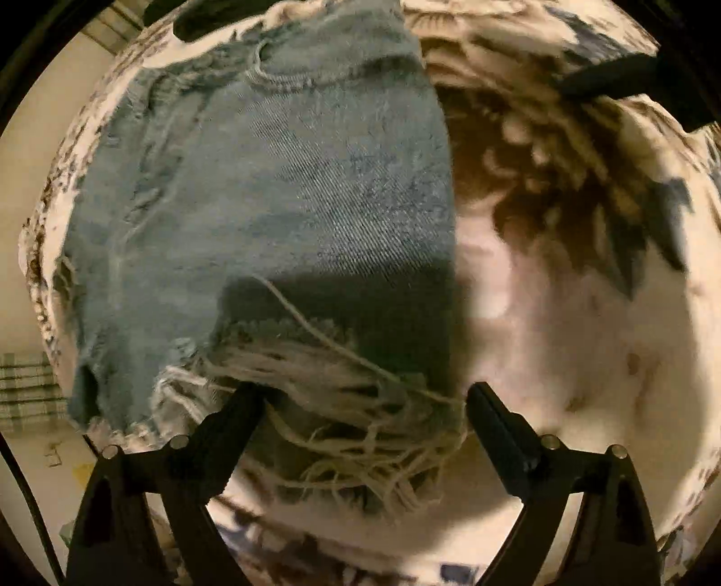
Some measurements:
Is the camera more than 2 inches away from pixel (440, 407)?
(A) No
(B) Yes

(B)

what is distance of pixel (439, 387) to the camera
(A) 4 inches
(B) 17 inches
(C) 8 inches

(A)

What distance is pixel (409, 335) from the camera at?
(A) 8 inches
(B) 4 inches
(C) 2 inches

(B)

Distance of pixel (445, 185) from the lens?
(A) 4 inches
(B) 1 inch
(C) 8 inches
(D) 2 inches

(A)

Depth to pixel (427, 353), please.
(A) 4 inches
(B) 3 inches

(A)

I need to know if pixel (279, 161) is closer than 8 inches to the camera.
(A) Yes
(B) No

(A)

What's the camera's distance to pixel (457, 332)?
(A) 13 inches
(B) 4 inches
(C) 7 inches
(D) 2 inches

(B)

